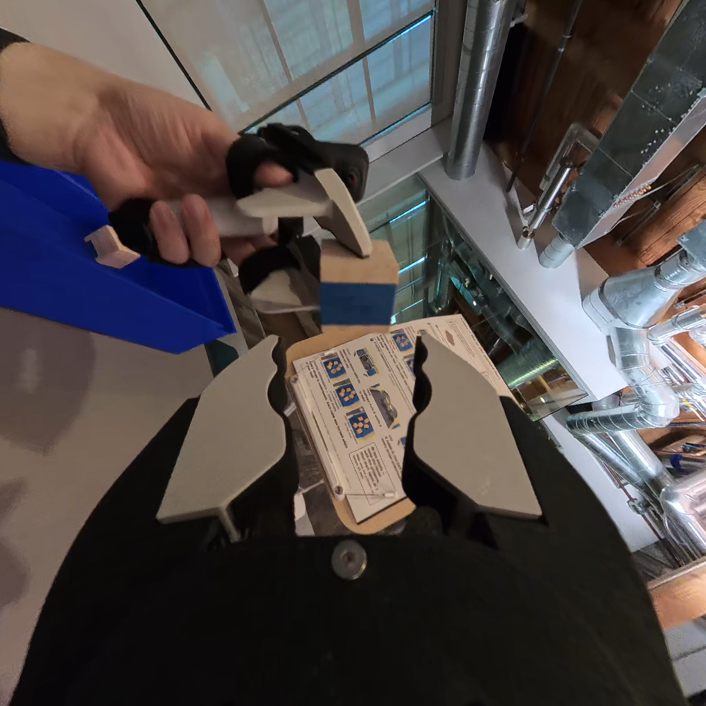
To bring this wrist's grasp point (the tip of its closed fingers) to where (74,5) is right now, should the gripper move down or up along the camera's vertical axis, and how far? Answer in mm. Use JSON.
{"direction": "up", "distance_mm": 1935}

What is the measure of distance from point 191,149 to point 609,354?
3.239 metres

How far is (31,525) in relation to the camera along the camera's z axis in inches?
8.76

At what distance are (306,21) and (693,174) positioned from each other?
293.8 cm

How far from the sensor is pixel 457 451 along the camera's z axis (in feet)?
0.242

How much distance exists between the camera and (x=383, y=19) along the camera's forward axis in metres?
2.400

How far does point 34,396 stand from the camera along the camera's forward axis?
26.5cm

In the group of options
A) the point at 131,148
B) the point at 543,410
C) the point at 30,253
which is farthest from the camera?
the point at 543,410

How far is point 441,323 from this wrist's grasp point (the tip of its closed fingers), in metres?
0.547

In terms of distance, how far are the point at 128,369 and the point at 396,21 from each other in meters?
3.503

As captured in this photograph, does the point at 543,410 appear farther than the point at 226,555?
Yes

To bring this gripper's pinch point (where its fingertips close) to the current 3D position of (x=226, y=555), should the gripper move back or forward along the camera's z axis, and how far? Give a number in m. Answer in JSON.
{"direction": "back", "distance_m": 0.095}

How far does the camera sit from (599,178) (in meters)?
1.849

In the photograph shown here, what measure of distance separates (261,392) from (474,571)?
70mm

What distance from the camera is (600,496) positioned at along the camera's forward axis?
330.1cm

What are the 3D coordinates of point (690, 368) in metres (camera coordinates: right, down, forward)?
(2.303, 0.109, 2.022)

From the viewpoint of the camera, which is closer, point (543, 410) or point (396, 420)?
point (396, 420)

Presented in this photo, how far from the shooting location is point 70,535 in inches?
9.48

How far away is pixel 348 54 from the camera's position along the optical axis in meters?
2.505

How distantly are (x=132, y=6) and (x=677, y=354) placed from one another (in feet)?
13.537

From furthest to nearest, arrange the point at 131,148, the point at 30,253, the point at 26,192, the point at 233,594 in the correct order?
the point at 26,192 → the point at 30,253 → the point at 131,148 → the point at 233,594

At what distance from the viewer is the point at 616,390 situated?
2418 millimetres

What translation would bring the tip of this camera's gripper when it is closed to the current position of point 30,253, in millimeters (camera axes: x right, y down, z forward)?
(-261, -75, 96)

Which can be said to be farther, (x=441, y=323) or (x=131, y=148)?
(x=441, y=323)

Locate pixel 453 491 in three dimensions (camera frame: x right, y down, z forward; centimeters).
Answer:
(2.2, 3.0, 6.5)

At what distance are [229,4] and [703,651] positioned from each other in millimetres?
7092

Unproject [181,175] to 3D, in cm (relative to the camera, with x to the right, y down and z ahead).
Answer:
(-10.7, -11.1, 18.5)
